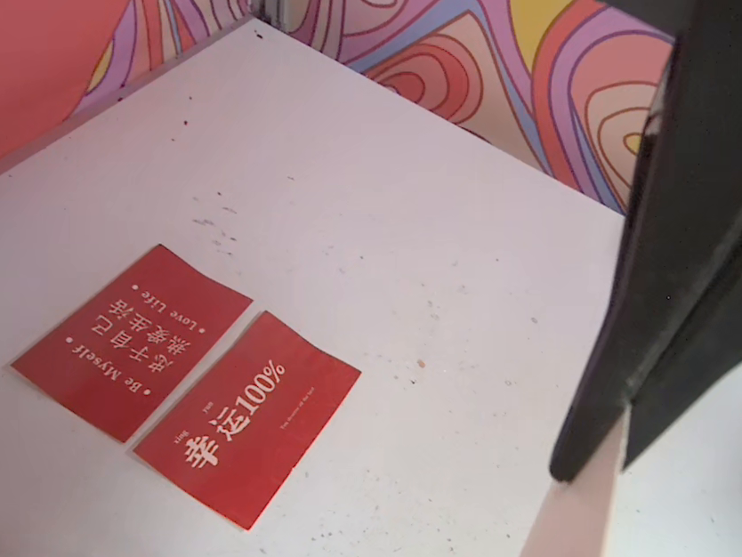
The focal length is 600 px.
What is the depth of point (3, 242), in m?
0.467
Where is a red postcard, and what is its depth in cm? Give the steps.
Location: (112, 361)
Edges: (65, 407), (193, 268)
Apparent span = sqrt((193 - 65)**2 + (407 - 268)**2) = 189 px
Actual span ~ 14.0 cm
Depth = focal length * actual span / apparent span = 600 * 14.0 / 189 = 44.4 cm
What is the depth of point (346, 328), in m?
0.501
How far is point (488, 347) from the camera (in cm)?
52.7
